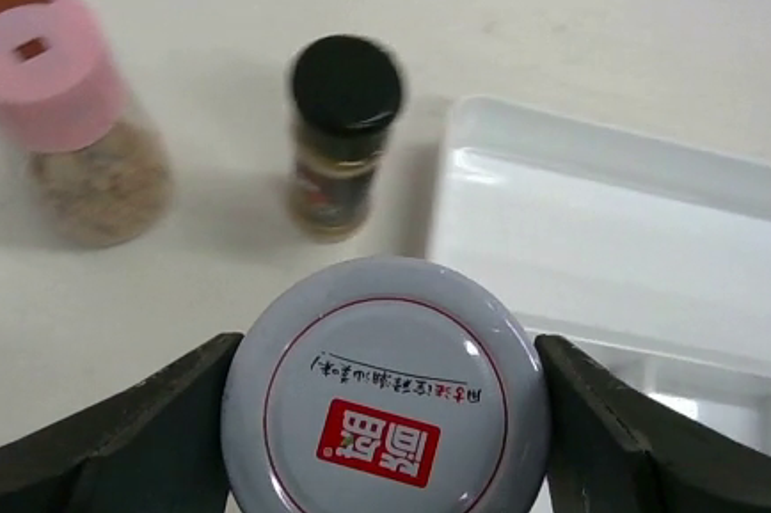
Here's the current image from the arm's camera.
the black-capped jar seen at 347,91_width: 3 centimeters
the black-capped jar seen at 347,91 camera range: 24 centimeters
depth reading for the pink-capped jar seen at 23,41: 22 centimeters
